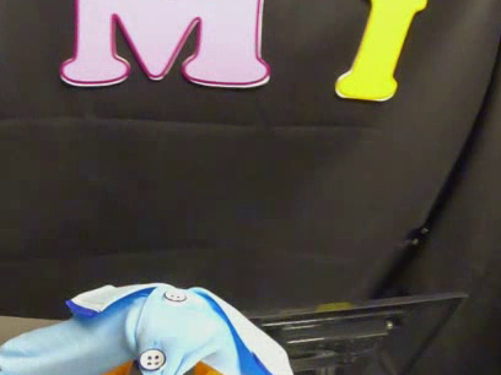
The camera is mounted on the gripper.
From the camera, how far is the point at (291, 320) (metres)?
roughly 0.38 m
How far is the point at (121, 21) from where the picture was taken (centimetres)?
roughly 58 cm
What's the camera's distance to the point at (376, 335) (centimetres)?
roughly 43 cm
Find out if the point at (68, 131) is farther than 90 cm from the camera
no
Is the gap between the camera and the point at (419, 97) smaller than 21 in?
no
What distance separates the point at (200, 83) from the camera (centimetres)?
roughly 68 cm
